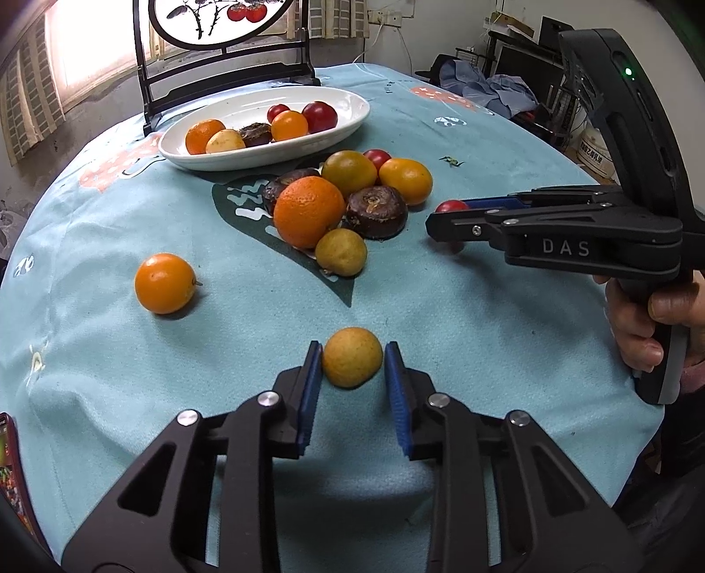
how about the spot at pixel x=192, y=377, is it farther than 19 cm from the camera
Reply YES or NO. NO
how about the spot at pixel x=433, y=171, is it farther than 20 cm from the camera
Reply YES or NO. YES
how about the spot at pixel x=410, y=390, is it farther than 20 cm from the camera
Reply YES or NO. NO
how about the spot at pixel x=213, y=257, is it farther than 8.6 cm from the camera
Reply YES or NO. YES
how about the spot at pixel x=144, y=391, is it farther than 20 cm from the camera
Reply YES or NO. NO
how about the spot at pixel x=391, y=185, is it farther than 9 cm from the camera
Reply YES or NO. YES
